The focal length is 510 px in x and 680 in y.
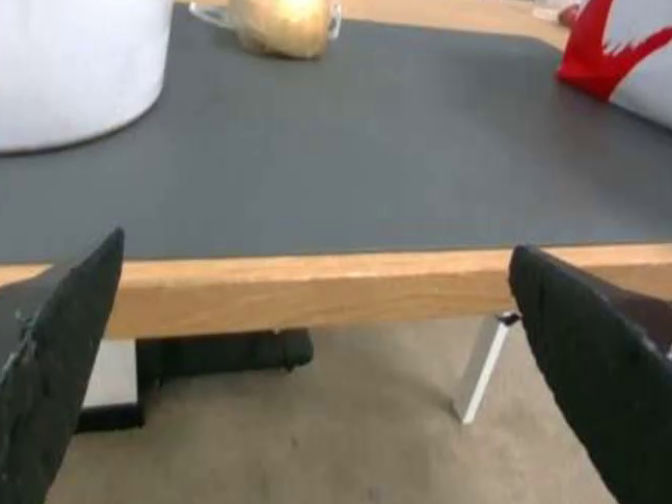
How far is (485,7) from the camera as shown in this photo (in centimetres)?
84.7

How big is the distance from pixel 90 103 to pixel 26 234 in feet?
0.27

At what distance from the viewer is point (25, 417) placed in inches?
3.10

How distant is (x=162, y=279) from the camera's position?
23.4cm

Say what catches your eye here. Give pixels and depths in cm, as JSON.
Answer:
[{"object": "knotted bag", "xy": [284, 3], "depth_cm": 42.8}]

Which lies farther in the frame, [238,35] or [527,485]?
[527,485]

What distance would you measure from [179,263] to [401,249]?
0.392 feet

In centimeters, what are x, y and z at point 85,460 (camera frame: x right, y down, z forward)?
(-52.7, 33.0, 100.1)

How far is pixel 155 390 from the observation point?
3.838 ft

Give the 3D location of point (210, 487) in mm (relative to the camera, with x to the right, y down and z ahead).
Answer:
(-264, 370, 1026)

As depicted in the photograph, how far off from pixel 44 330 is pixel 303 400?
1.19 metres

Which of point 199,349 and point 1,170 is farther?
point 199,349

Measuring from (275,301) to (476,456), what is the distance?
1.11 meters

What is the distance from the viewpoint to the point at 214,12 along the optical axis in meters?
0.53

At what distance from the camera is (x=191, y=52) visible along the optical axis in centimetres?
43.6

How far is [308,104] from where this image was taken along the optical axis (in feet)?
1.30

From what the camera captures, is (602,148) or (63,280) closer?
(63,280)

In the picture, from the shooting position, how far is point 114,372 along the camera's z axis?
1029mm
